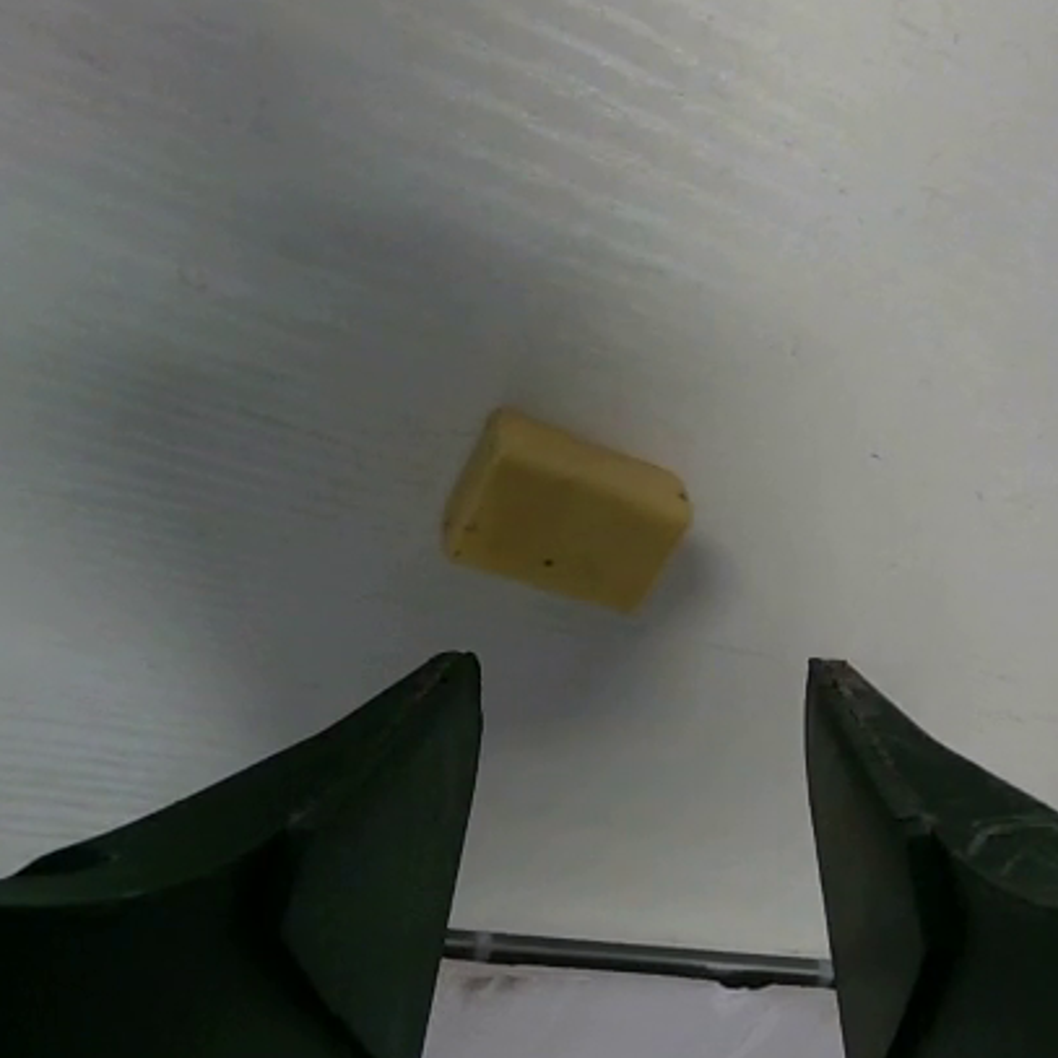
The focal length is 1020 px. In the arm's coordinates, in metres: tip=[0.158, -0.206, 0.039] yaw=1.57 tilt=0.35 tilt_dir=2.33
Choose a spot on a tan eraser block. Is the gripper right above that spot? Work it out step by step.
Tan eraser block: at (557, 513)
Spot straight below the gripper: (615, 608)
Error right in the picture ≈ -0.007 m
Error up in the picture ≈ 0.019 m
Picture right, in the arm's axes = (cos(yaw), sin(yaw)) = (cos(1.57), sin(1.57)) = (0.001, 1.000)
Picture up, in the arm's axes = (-sin(yaw), cos(yaw)) = (-1.000, 0.001)
Move = error right × picture right + error up × picture up = -0.007 × (0.001, 1.000) + 0.019 × (-1.000, 0.001) = (-0.019, -0.007) m
New position = tip + move = (0.158, -0.206) + (-0.019, -0.007) = (0.139, -0.213) m
Length of the move = √((-0.019)² + (-0.007)²) = 0.02025 m
Lined up (within 0.02 m)? 0.02025 ≥ 0.02, so no
